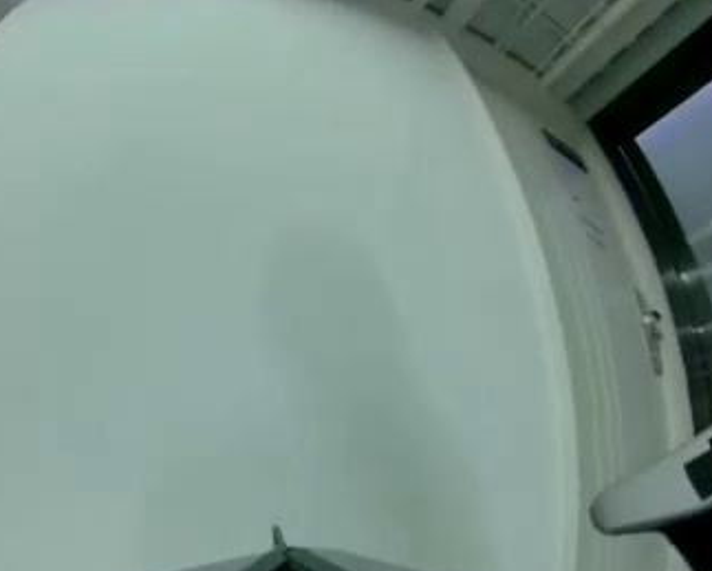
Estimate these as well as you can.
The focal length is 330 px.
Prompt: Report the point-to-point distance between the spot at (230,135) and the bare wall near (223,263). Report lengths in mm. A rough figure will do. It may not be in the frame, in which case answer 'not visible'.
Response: About 267 millimeters.

